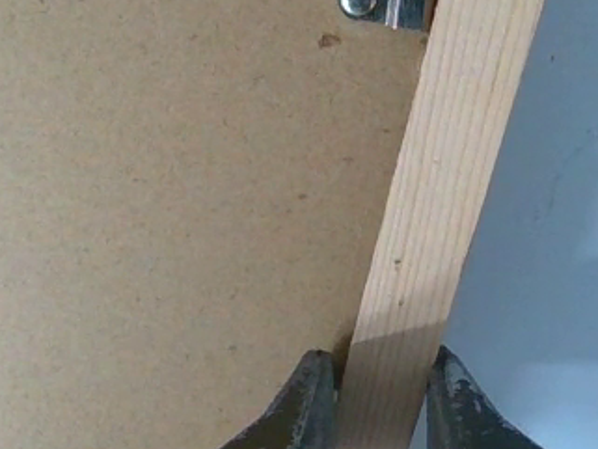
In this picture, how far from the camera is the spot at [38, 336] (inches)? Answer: It's 6 inches away.
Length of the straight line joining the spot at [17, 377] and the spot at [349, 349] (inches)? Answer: I get 3 inches.
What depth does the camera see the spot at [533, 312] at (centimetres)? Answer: That's 14 centimetres.
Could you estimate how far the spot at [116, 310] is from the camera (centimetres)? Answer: It's roughly 16 centimetres from the lens.
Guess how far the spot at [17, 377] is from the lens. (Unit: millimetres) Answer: The camera is 168 millimetres from the spot at [17, 377].
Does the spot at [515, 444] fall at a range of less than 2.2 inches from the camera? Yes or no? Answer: no
